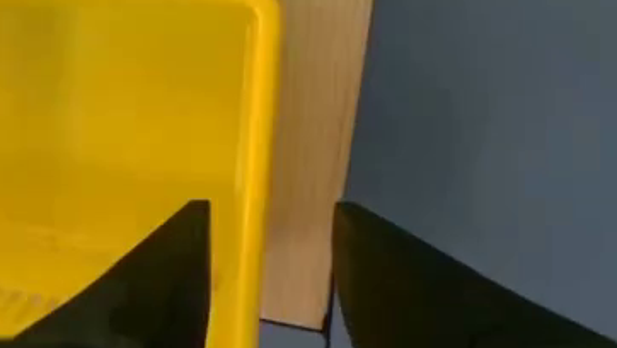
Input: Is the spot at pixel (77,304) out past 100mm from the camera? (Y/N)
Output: N
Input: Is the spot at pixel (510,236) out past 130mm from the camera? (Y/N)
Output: Y
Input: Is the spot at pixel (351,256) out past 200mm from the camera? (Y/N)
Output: N
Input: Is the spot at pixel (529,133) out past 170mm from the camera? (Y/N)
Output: Y
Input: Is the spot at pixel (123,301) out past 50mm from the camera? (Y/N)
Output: Y
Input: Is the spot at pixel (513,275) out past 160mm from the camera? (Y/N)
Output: Y
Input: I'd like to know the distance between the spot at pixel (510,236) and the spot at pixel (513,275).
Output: 19mm
